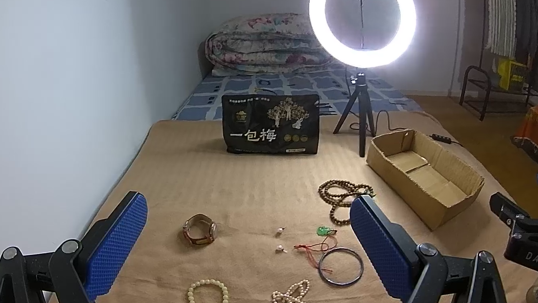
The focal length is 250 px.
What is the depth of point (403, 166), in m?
0.496
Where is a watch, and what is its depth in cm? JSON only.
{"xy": [200, 218], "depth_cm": 41.8}
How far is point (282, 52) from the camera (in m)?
1.300
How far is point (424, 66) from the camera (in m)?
1.700
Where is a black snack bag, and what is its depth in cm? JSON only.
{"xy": [270, 124], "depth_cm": 59.6}
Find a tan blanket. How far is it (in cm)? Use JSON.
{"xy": [184, 171], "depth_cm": 56.4}
